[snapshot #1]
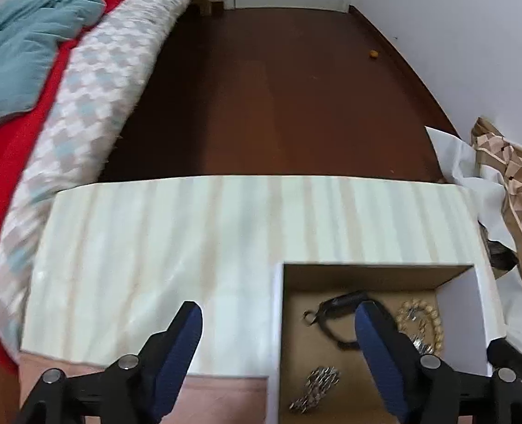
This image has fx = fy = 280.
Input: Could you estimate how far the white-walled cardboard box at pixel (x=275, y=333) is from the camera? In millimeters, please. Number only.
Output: 172
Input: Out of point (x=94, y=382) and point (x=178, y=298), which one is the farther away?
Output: point (x=178, y=298)
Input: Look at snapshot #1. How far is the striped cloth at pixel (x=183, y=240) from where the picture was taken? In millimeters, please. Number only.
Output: 280
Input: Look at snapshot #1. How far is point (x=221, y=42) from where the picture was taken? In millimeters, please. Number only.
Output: 1392
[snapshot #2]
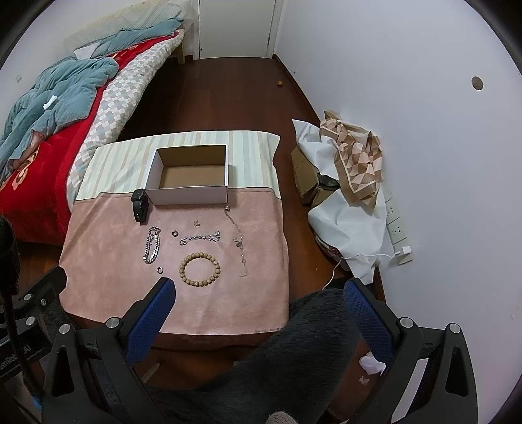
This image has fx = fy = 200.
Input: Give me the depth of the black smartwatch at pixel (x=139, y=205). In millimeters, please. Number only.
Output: 385
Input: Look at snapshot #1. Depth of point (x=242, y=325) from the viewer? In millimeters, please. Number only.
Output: 241
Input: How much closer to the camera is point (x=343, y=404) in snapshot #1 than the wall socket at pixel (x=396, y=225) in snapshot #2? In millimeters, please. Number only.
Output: 490
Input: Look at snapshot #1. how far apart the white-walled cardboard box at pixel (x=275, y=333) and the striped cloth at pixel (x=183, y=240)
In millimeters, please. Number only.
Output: 148
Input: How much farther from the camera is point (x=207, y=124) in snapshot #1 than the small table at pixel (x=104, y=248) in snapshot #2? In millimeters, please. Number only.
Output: 653
